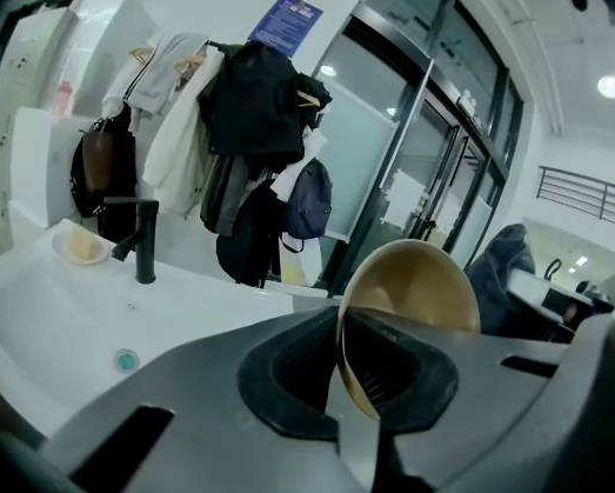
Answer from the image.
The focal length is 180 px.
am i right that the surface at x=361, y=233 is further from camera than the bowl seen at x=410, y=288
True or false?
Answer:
True
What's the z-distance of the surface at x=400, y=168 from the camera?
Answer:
~1464 mm
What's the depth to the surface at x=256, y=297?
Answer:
~440 mm
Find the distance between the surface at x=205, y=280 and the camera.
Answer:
~414 mm
